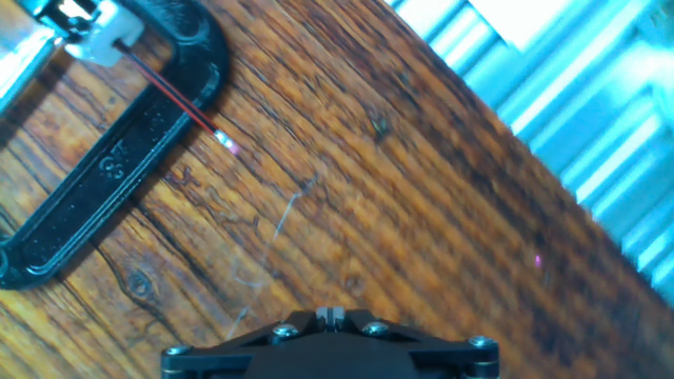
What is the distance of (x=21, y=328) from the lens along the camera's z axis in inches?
16.31

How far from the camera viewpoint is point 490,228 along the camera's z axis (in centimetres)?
41.0

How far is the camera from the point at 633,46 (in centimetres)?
40.1

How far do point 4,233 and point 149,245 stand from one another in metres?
0.122

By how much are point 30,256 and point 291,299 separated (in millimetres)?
220

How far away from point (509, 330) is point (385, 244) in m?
0.131

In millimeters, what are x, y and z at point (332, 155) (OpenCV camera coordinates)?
(-7, -26, 406)

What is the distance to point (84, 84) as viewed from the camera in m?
0.400

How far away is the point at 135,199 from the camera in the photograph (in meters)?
0.407

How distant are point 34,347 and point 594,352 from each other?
489 millimetres

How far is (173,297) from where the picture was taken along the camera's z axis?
1.359 feet

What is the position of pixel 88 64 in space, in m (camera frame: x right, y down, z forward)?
(-0.209, -0.100, 0.398)

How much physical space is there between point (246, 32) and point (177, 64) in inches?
2.47

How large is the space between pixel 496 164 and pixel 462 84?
0.242 ft

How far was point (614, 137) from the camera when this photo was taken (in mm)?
407

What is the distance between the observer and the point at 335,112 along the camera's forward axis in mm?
403

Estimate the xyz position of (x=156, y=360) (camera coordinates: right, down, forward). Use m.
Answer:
(-0.161, 0.153, 0.418)

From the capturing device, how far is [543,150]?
1.337 ft
